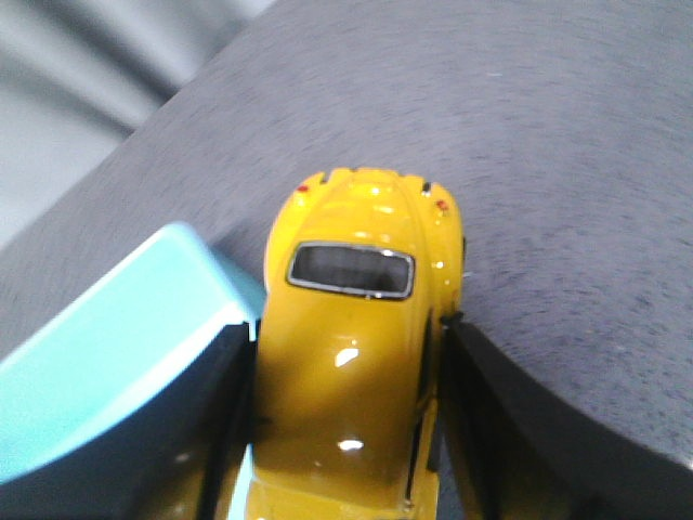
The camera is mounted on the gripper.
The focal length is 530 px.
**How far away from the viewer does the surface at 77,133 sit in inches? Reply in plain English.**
Maybe 16.8 inches.

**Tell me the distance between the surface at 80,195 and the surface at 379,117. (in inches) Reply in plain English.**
I get 10.3 inches.

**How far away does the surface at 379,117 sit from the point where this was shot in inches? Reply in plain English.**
Around 15.5 inches.

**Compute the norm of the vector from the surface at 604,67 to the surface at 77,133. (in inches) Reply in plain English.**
Around 15.5 inches.

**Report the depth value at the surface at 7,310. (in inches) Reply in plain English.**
Looks like 17.1 inches.

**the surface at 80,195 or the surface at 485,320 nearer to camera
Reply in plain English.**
I'd say the surface at 485,320.

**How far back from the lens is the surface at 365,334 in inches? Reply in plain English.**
About 4.1 inches from the camera.

